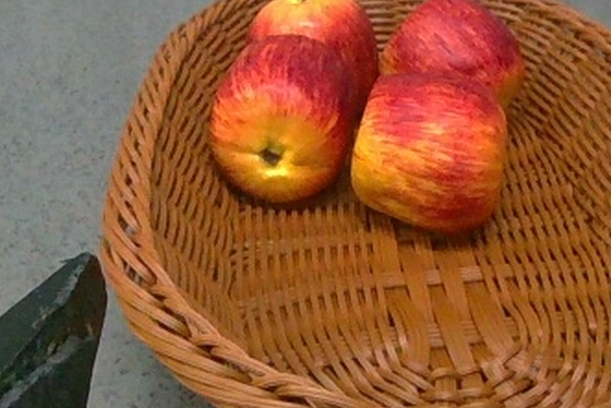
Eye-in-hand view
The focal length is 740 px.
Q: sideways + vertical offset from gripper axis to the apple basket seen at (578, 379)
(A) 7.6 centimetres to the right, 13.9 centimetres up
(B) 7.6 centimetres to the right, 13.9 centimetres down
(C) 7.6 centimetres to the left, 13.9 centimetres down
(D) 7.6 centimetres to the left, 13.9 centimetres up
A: (B) 7.6 centimetres to the right, 13.9 centimetres down
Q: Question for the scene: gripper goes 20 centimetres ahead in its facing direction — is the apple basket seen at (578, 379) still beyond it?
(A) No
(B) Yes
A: (A) No
